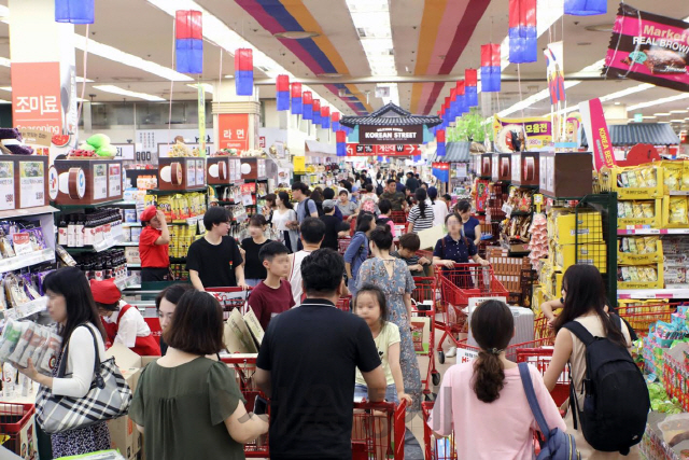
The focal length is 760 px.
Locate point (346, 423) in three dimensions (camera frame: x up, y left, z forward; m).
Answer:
(-0.76, -0.01, 2.98)

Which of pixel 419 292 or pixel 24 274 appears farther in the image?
pixel 419 292

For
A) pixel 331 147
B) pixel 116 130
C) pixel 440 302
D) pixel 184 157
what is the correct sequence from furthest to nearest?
pixel 331 147, pixel 116 130, pixel 184 157, pixel 440 302

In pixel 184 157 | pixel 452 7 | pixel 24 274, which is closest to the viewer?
pixel 24 274

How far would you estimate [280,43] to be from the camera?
58.1ft

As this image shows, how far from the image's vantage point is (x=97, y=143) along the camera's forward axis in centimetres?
753

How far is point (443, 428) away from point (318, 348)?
0.62 metres

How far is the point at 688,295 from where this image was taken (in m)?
6.37

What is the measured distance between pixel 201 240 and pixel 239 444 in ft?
12.8

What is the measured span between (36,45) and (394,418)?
9.59 m

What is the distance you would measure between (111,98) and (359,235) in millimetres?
25077

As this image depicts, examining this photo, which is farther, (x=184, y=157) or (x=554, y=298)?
(x=184, y=157)

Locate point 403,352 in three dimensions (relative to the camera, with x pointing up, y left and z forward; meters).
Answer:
(-0.84, -0.40, 5.21)

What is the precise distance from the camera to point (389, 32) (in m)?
16.9

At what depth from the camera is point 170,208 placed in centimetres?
890

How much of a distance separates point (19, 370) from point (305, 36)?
14.3 meters

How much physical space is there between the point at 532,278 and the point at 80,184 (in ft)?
16.7

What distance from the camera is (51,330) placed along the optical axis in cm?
350

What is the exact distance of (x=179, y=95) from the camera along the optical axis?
2930 cm

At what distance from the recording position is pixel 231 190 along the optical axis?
461 inches

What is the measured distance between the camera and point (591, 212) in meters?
6.54

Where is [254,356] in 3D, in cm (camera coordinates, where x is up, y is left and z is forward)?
(-60, 43, 364)

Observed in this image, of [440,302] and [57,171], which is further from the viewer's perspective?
[440,302]
